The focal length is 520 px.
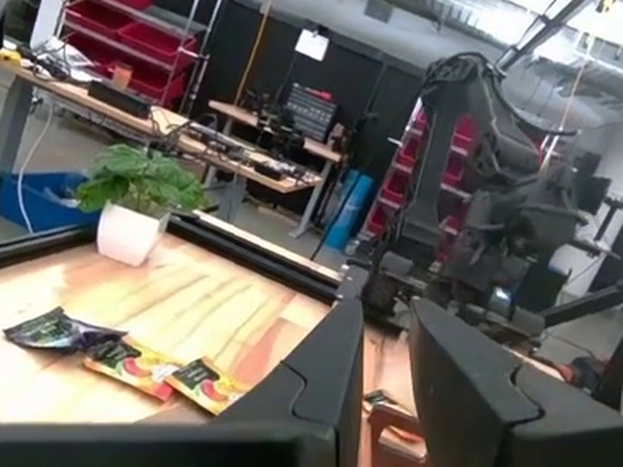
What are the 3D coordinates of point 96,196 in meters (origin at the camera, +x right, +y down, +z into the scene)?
(-0.249, -0.042, 0.614)

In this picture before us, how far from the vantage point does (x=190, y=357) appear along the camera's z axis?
0.492 meters

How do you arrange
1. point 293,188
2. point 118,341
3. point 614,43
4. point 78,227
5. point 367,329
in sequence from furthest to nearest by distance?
point 614,43
point 293,188
point 367,329
point 78,227
point 118,341

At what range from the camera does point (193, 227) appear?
2.689 feet

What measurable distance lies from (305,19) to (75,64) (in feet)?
8.573

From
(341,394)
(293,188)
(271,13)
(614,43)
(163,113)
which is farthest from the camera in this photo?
(271,13)

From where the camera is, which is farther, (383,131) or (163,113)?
(383,131)

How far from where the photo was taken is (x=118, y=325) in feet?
1.630

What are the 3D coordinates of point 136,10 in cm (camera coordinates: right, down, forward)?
(-158.4, -202.3, 475.9)

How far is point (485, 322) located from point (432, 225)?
0.228 m

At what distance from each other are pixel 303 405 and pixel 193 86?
5.110 meters

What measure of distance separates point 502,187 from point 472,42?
4.474 metres

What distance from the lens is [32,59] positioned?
2.344 m

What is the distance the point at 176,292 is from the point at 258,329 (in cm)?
10.6

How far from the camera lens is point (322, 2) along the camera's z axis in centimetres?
466.5

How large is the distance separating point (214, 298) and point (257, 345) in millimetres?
101

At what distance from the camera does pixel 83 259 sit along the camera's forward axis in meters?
0.601

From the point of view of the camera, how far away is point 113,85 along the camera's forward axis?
2365 mm

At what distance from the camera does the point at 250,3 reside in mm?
4754

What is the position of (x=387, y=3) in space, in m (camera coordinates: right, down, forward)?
(0.686, -2.046, 4.567)

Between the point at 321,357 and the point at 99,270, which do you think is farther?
the point at 99,270

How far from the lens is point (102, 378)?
0.413m

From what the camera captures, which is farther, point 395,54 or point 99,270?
point 395,54
